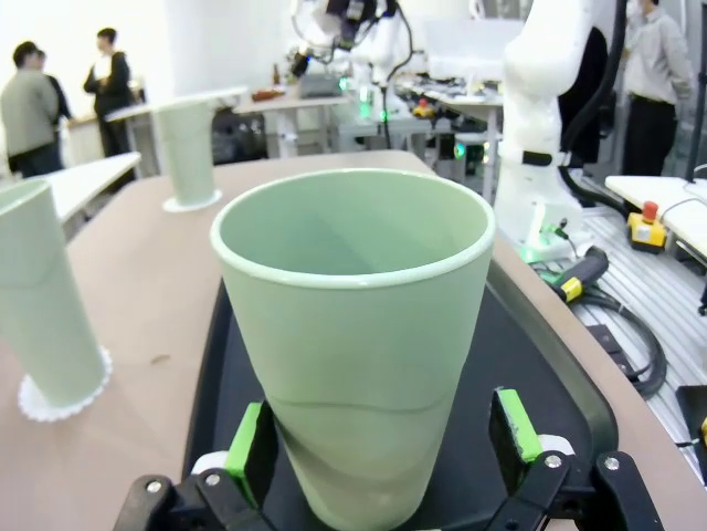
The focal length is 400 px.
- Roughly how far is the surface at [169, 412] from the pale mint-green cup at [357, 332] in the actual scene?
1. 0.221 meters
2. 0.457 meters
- 1.
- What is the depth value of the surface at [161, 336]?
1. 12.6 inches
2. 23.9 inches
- 1.
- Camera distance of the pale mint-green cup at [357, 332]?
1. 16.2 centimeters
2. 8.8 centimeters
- 2.
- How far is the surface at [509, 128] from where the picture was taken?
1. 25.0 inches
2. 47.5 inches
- 1.
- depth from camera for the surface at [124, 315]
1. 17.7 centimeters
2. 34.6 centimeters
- 2.
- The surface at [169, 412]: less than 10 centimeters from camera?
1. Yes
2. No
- 2.
